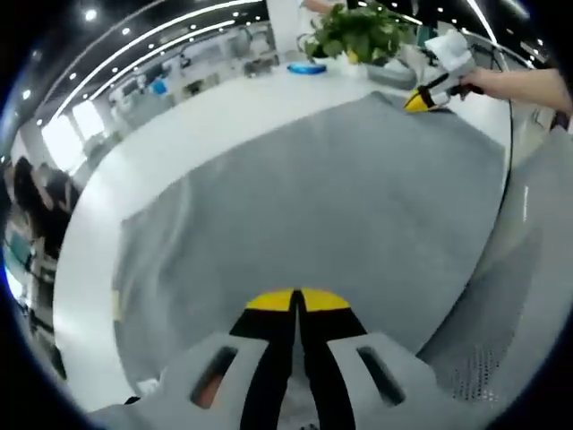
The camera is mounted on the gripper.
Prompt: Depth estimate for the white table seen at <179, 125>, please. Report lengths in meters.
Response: Depth: 0.493 m.

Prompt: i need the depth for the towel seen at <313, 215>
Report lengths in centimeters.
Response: Approximately 18.5 cm.

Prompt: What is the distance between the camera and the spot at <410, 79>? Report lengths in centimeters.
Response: About 37.8 cm from the camera.

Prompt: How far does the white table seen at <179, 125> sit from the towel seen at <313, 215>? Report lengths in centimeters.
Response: It's about 56.7 cm.

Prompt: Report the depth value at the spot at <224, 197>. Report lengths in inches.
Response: I'd estimate 8.8 in.

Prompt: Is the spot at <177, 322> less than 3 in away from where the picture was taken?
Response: No.

